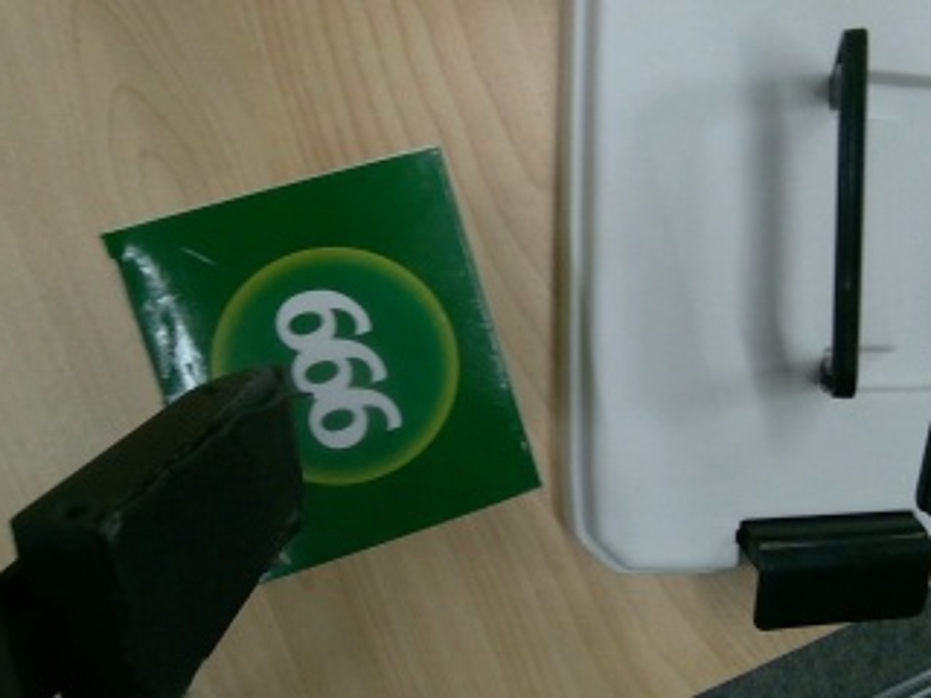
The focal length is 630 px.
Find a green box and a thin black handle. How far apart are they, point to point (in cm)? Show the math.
Green box: at (306, 277), depth ≈ 14.2 cm
Thin black handle: at (848, 79), depth ≈ 17.6 cm
Offset across the image ≈ 15.0 cm
Depth offset = 17.6 - 14.2 = 3.4 cm
Total distance = √(offset across the image² + depth offset²) = √(15.0² + 3.4²) = 15.4 cm
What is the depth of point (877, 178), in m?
0.221
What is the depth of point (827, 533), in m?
0.213
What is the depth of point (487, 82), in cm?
21.9
